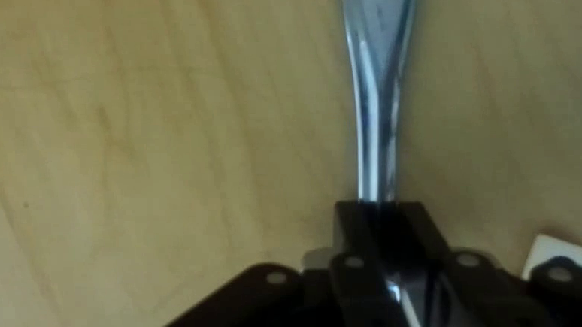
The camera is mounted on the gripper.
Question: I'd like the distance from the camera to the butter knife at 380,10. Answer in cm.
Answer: Approximately 16.3 cm.

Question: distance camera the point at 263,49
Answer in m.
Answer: Approximately 0.173 m.

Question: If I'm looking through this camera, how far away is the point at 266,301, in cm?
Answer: Close to 11.1 cm.

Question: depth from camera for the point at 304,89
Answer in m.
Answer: Around 0.173 m.

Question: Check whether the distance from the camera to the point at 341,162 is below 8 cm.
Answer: No

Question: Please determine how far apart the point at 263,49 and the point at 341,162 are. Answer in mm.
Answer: Roughly 43 mm in a straight line.

